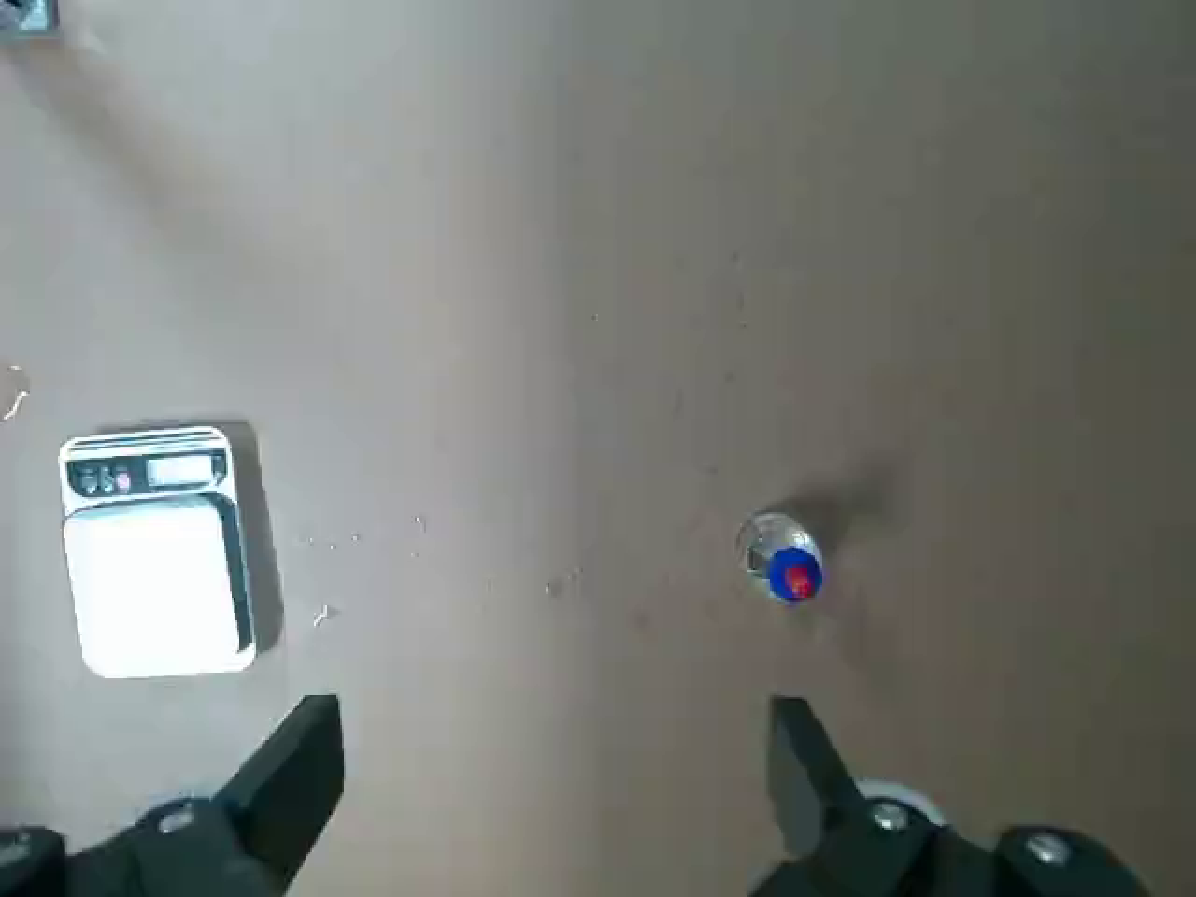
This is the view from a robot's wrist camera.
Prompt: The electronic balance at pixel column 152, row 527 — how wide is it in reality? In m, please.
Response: I'd say 0.144m.

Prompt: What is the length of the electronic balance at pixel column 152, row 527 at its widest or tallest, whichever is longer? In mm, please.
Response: 205mm, roughly.

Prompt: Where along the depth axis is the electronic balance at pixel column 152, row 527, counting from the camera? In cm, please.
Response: Roughly 58.5cm from the viewpoint.

